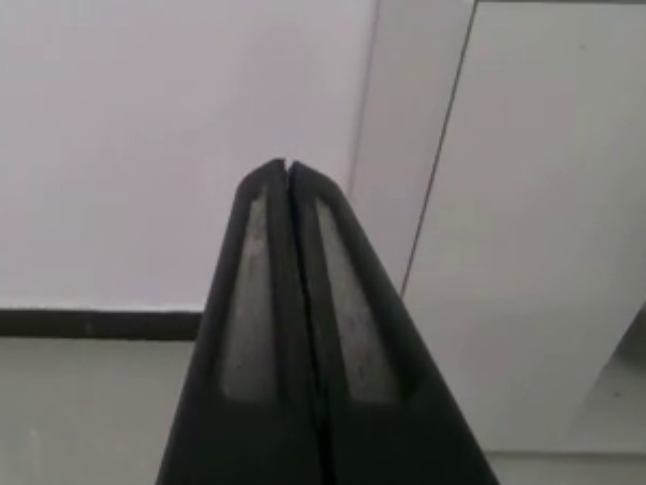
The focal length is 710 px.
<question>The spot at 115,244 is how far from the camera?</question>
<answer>approx. 1.068 metres</answer>
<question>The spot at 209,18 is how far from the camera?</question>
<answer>approx. 0.830 metres</answer>
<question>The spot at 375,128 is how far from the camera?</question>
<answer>approx. 0.847 metres</answer>
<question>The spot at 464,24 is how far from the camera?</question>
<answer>approx. 0.532 metres</answer>
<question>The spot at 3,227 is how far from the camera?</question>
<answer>approx. 1.018 metres</answer>
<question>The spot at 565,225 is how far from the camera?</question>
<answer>approx. 0.709 metres</answer>
